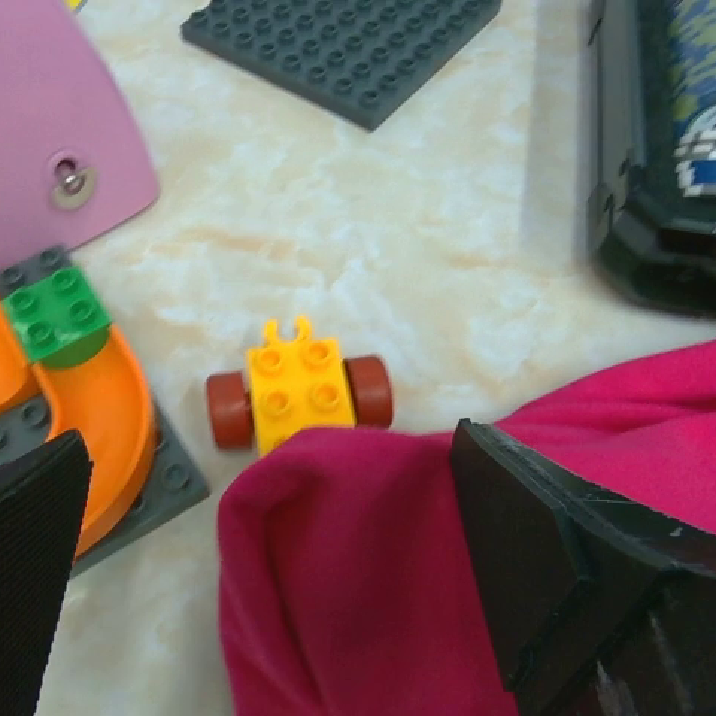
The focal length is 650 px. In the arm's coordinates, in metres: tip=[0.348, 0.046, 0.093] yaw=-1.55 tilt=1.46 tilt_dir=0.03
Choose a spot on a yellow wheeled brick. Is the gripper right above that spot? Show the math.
Yellow wheeled brick: pixel (299, 391)
Going straight down, the gripper lands at: (277, 441)
Offset right in the picture ~ 0.006 m
Offset up in the picture ~ 0.041 m
Picture right, in the arm's axes = (cos(yaw), sin(yaw)) = (cos(-1.55), sin(-1.55)) = (0.021, -1.000)
Picture up, in the arm's axes = (-sin(yaw), cos(yaw)) = (1.000, 0.021)
Move = offset right * picture right + offset up * picture up = 0.006 * (0.021, -1.000) + 0.041 * (1.000, 0.021) = (0.041, -0.005) m
New position = tip + move = (0.348, 0.046) + (0.041, -0.005) = (0.389, 0.041) m
Length of the move = sqrt(0.041**2 + (-0.005)**2) = 0.041 m
Lined up (within 0.02 m)? 0.041 >= 0.02, so no
